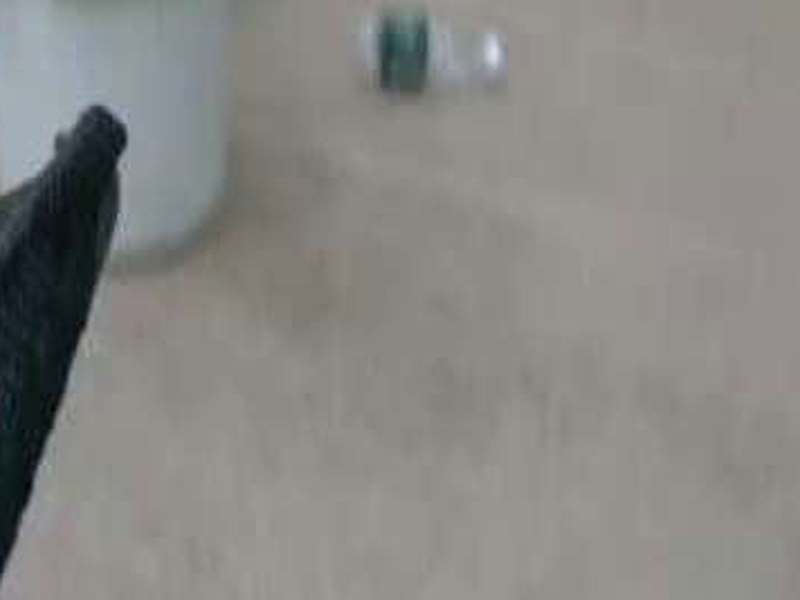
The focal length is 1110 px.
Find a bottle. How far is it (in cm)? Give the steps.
Position in the image: (414, 52)
Edge pixels: (362, 49), (504, 49)
Span in the image = 504 - 362 = 142 px
Actual span ≈ 17.0 cm
Depth = focal length * actual span / span in the image = 1110 * 17.0 / 142 = 132.9 cm
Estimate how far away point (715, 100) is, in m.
1.348
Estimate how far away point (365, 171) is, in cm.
112.2
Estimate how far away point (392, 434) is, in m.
0.822
